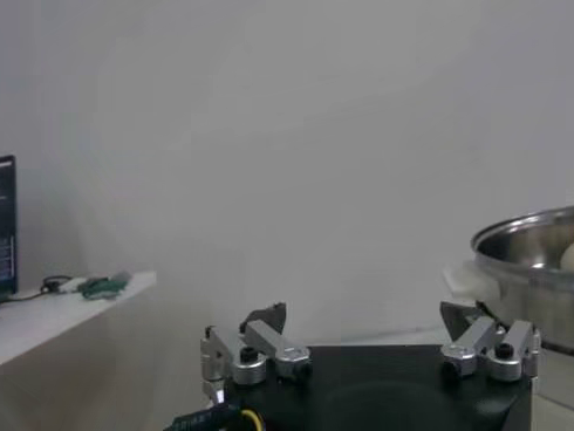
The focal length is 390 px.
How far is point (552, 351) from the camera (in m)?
0.327
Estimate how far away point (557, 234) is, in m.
0.520
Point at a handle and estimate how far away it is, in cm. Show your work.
Position in the image: (472, 286)
Edge pixels: (449, 290), (492, 278)
Span in the image = √((492 − 449)² + (290 − 278)²) = 45 px
Real span ≈ 4.3 cm
Depth = focal length × real span ÷ span in the image = 390 × 4.3 ÷ 45 = 37.3 cm
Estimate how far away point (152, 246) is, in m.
0.762
